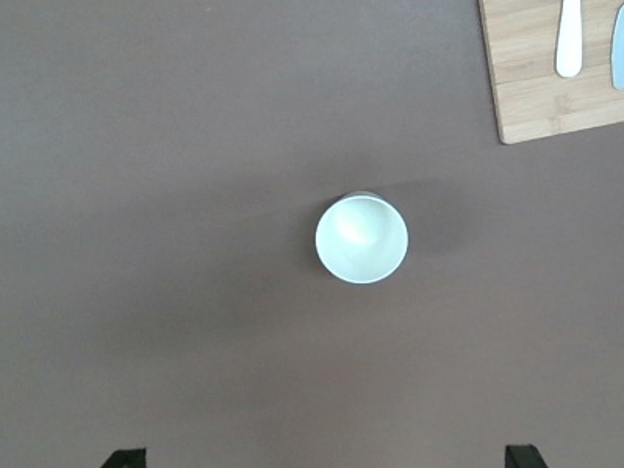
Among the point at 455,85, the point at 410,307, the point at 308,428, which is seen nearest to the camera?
the point at 455,85

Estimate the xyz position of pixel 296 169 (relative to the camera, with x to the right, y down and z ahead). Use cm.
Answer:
(-1.4, -6.1, 58.2)

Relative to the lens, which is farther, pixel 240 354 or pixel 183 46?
pixel 240 354

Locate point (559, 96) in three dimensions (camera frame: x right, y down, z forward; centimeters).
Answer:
(22.6, -12.6, 53.4)

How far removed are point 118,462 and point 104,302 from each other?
51.4 centimetres

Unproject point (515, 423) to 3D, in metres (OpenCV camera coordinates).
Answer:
(0.216, 0.202, 0.626)

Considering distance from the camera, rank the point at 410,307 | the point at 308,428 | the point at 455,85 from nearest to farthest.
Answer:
the point at 455,85 < the point at 410,307 < the point at 308,428

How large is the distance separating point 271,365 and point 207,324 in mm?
78

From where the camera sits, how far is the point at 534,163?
1.843ft

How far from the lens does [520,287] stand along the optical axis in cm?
59.1

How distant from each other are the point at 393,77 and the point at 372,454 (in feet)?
1.290

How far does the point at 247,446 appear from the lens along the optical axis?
0.656 metres

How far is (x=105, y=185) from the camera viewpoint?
600mm

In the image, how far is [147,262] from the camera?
61.5cm

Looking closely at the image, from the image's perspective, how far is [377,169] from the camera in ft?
1.889

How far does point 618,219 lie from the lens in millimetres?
567

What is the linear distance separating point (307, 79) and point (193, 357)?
0.997ft

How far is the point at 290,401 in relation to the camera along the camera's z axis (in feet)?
2.098

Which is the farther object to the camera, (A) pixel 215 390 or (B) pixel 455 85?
(A) pixel 215 390

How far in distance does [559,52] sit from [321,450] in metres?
0.465

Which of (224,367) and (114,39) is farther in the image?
(224,367)

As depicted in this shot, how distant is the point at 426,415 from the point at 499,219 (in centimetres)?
22.2

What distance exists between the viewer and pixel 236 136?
1.900 ft
